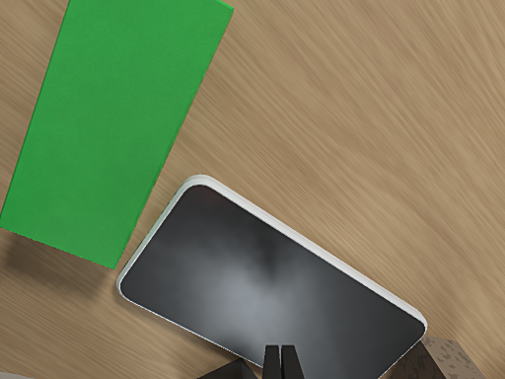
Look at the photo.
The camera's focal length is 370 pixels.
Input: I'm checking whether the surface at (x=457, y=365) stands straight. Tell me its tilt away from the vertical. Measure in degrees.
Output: 0°.
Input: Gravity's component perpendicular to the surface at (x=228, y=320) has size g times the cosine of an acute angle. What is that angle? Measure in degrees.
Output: 0°.
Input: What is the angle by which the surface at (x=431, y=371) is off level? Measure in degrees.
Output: 90°.
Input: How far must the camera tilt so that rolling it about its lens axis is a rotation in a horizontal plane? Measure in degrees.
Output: 22°.
